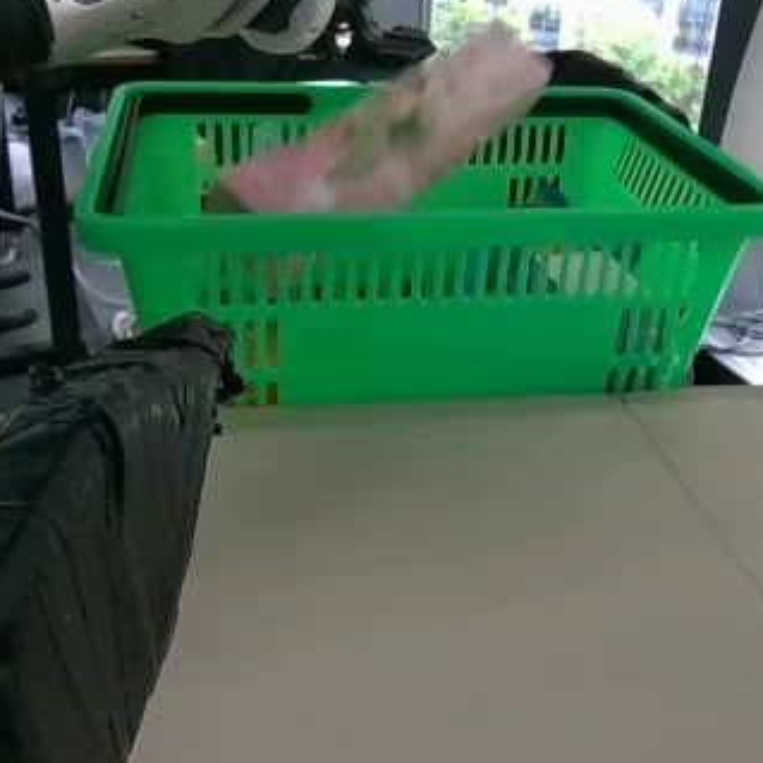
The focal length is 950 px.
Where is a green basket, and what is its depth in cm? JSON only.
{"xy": [426, 278], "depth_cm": 53.0}
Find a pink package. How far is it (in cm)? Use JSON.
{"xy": [381, 130], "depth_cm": 54.4}
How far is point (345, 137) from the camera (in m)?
0.544
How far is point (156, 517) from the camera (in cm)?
8.0
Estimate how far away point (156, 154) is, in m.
0.715
